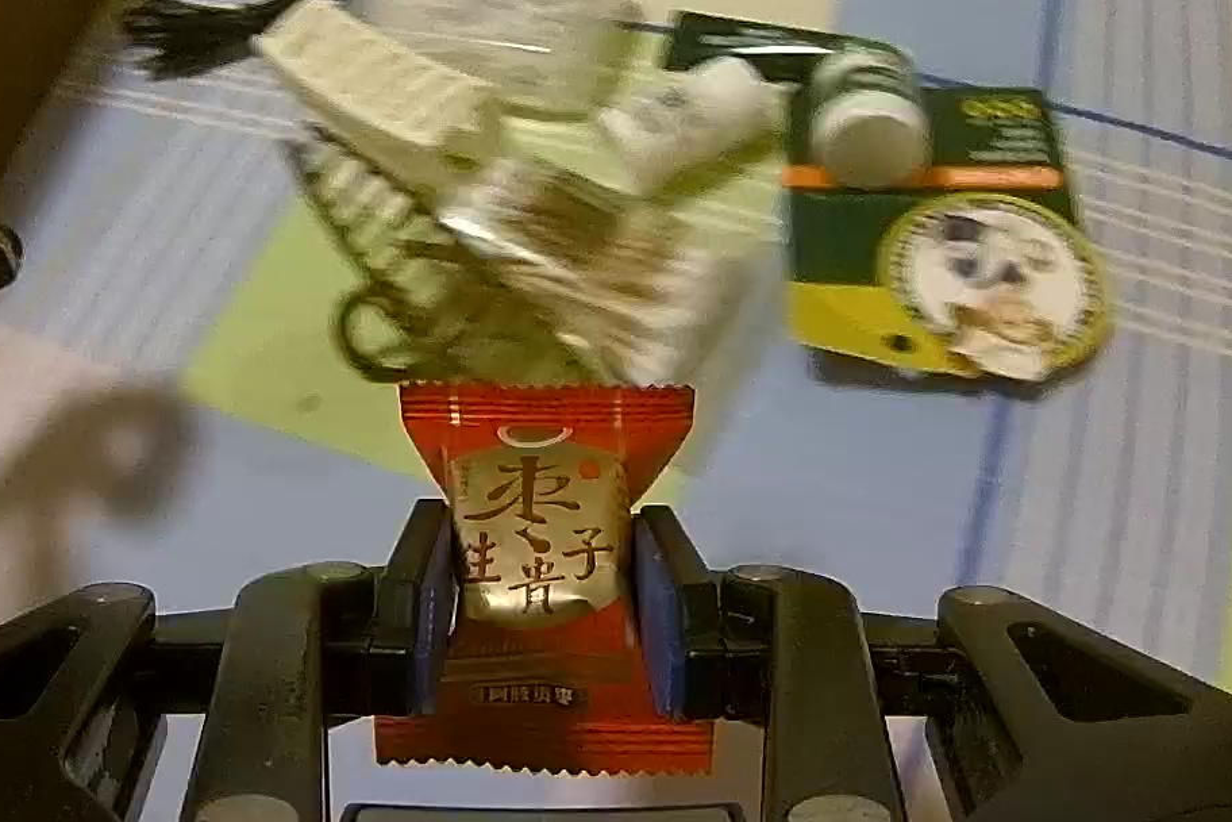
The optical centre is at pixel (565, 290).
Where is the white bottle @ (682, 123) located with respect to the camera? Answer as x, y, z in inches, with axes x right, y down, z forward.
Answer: (1.6, -1.9, 11.3)
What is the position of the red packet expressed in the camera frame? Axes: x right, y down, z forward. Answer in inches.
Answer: (0.0, 1.0, 5.5)
